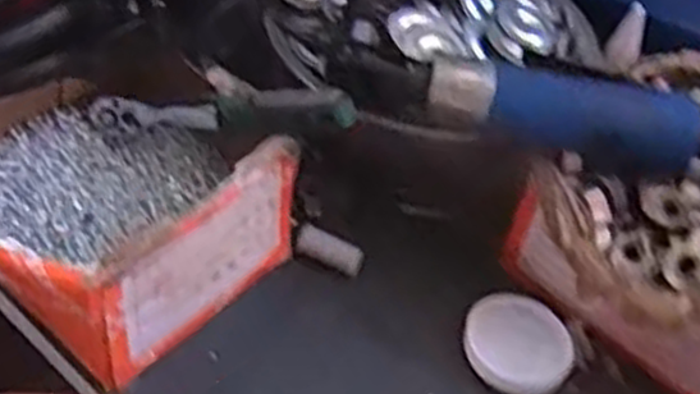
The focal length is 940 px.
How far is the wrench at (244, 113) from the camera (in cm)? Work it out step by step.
Edge pixels: (99, 110), (356, 110)
Real size across the view ≈ 13.6 cm
Size in the image = 356 − 99 = 257 px
Distance from the camera = focal length × real size ÷ size in the image = 940 × 13.6 ÷ 257 = 49.7 cm
